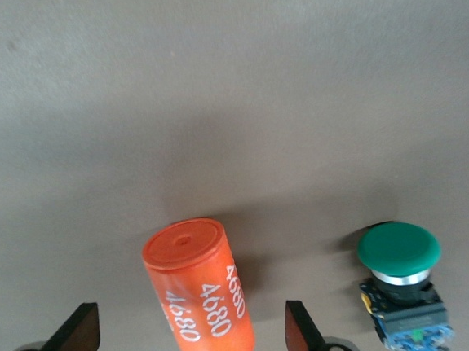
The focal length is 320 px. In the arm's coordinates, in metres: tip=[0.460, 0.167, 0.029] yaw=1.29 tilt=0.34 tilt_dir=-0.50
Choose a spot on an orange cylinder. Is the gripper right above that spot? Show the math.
Orange cylinder: at (200, 295)
Where the gripper would land: (193, 308)
Gap right in the image ≈ 0.005 m
Gap up in the image ≈ 0.013 m
Image right, in the arm's axes = (cos(yaw), sin(yaw)) = (cos(1.29), sin(1.29)) = (0.277, 0.961)
Image up, in the arm's axes = (-sin(yaw), cos(yaw)) = (-0.961, 0.277)
Move = gap right × image right + gap up × image up = 0.005 × (0.277, 0.961) + 0.013 × (-0.961, 0.277) = (-0.011, 0.008) m
New position = tip + move = (0.460, 0.167) + (-0.011, 0.008) = (0.449, 0.175) m
Length of the move = √((-0.011)² + 0.008²) = 0.014 m
Lined up (within 0.02 m)? 0.014 < 0.02, so yes
